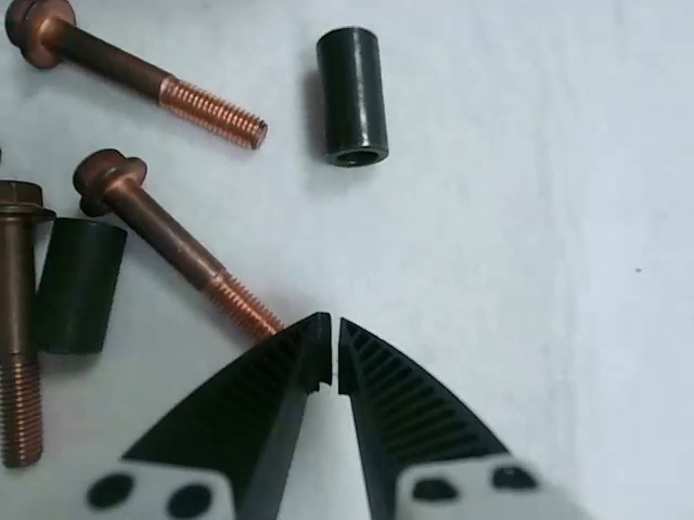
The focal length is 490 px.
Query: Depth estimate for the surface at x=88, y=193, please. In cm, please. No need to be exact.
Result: 13 centimetres
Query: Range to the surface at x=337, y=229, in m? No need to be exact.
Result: 0.14 metres
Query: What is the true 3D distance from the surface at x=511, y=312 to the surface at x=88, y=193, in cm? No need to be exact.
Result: 12 centimetres
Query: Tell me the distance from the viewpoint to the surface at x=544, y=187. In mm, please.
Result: 147 millimetres
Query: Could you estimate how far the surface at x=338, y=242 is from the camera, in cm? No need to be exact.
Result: 14 centimetres
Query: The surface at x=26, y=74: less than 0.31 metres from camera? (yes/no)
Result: yes
